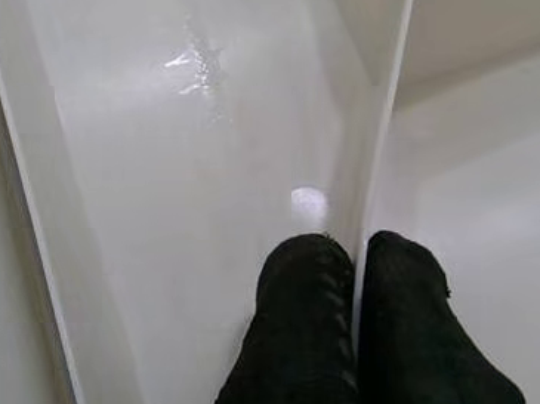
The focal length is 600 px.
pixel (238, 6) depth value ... 138 mm.
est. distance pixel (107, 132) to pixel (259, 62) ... 36 mm.
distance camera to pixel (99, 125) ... 130 mm.
